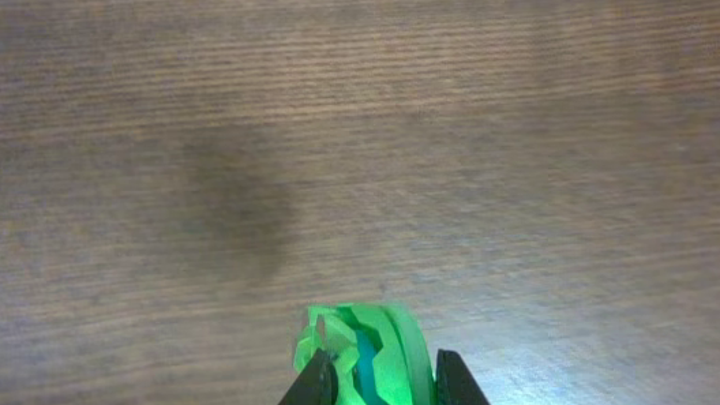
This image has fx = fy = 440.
3D dist the surface at <667, 228> to the surface at <442, 356>: 16.2 centimeters
the surface at <314, 236> depth: 17.5 centimeters
the surface at <667, 228> distance from lens: 19.4 centimeters
the surface at <491, 378> to the surface at <442, 356> depth separation: 9.5 centimeters
the surface at <168, 36> distance from viewpoint: 16.7 centimeters
depth reading for the surface at <382, 100>: 17.8 centimeters
distance camera to the surface at <588, 134>: 18.8 centimeters
d(the surface at <588, 134>, the surface at <168, 36>): 17.4 centimeters
